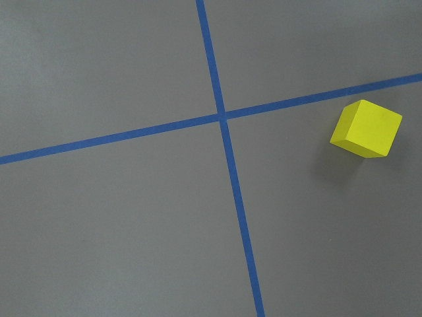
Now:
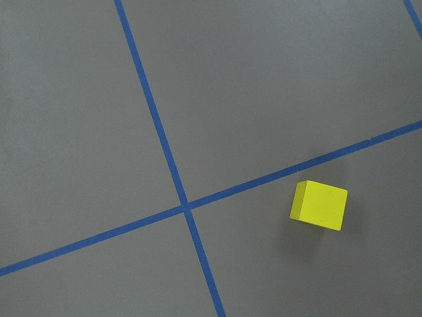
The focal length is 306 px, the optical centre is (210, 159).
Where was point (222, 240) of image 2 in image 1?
[255, 155]
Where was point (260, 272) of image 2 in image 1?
[290, 192]
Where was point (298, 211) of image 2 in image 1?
[344, 131]
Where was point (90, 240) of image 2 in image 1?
[119, 136]
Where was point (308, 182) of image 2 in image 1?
[362, 101]
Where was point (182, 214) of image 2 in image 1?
[218, 122]
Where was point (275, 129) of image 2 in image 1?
[331, 46]
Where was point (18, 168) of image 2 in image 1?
[51, 51]
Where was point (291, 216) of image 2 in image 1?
[331, 141]
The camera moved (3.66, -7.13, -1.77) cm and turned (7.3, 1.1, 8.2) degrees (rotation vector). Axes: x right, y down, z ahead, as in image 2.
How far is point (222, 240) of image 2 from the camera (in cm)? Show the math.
In image 1: (255, 155)
Lens distortion: small
With the camera's turn undone = (255, 155) rotated by (-7.3, -1.1, -8.2) degrees = (251, 188)
Disparity in y = 188 - 240 = -52 px
Pixels from centre = 188 - 159 = 29 px
Depth = (focal length * move down - pixels from centre * move ahead) / disparity = (306 * (-7.13) - 29 * (-1.77)) / (-52) = (-2181.78 - (-51.33)) / (-52) = -2130.45 / (-52) = 41.0 cm
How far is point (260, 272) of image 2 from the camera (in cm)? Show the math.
In image 1: (290, 192)
Lens distortion: small
With the camera's turn undone = (290, 192) rotated by (-7.3, -1.1, -8.2) degrees = (292, 220)
Disparity in y = 220 - 272 = -52 px
Pixels from centre = 220 - 159 = 61 px
Depth = (focal length * move down - pixels from centre * move ahead) / disparity = (306 * (-7.13) - 61 * (-1.77)) / (-52) = (-2181.78 - (-107.97)) / (-52) = -2073.81 / (-52) = 39.9 cm
